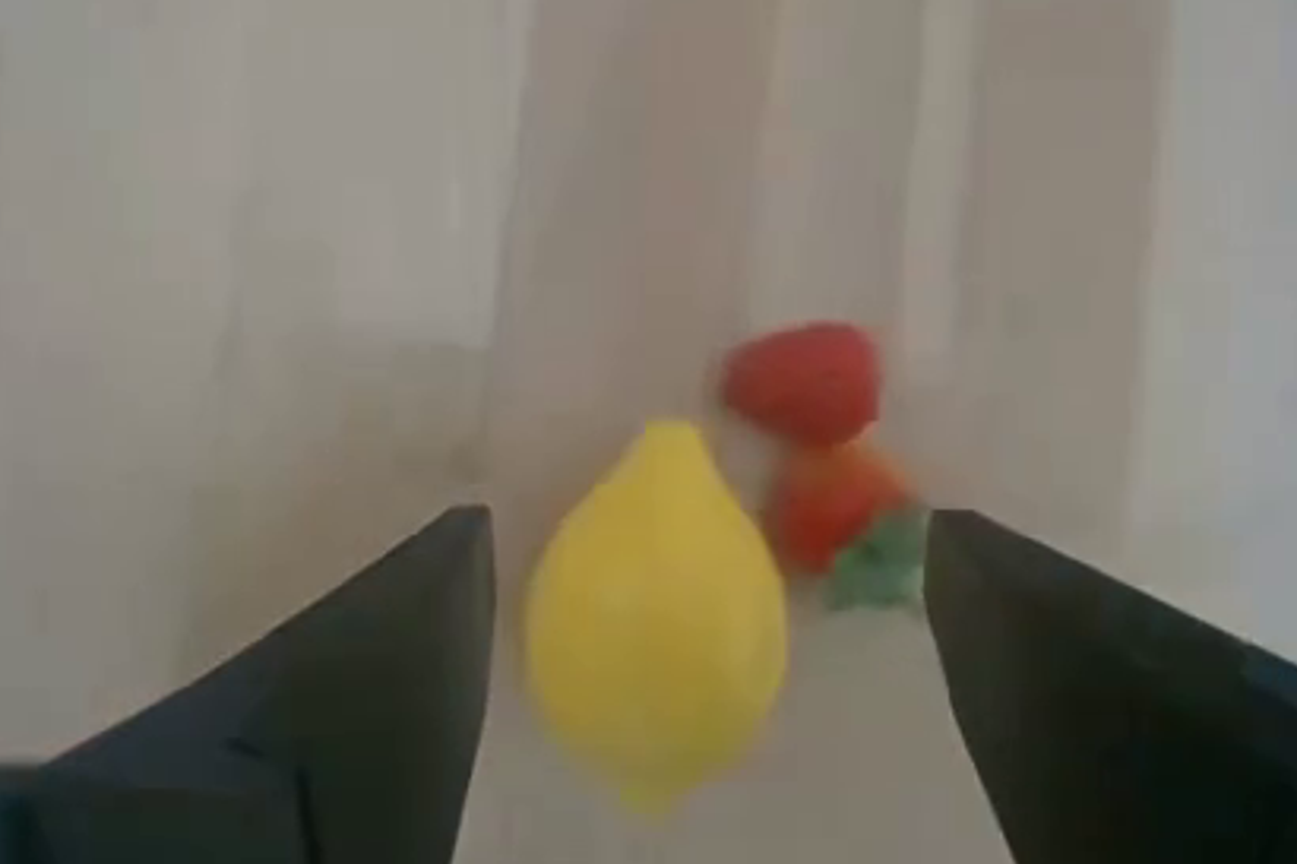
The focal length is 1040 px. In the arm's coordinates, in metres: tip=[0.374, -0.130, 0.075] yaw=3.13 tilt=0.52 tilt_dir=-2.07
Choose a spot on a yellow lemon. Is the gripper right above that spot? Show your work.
Yellow lemon: pixel (659, 615)
Going straight down, the gripper lands at: (604, 557)
Gap right in the image ≈ 0.007 m
Gap up in the image ≈ -0.008 m
Image right, in the arm's axes = (cos(yaw), sin(yaw)) = (cos(3.13), sin(3.13)) = (-1.000, 0.012)
Image up, in the arm's axes = (-sin(yaw), cos(yaw)) = (-0.012, -1.000)
Move = gap right * image right + gap up * image up = 0.007 * (-1.000, 0.012) + (-0.008) * (-0.012, -1.000) = (-0.007, 0.008) m
Goal = tip + move = (0.374, -0.130) + (-0.007, 0.008) = (0.367, -0.122) m
Distance to move = sqrt((-0.007)^2 + 0.008^2) = 0.011 m
Lined up (within 0.02 m)? 0.011 < 0.02, so yes
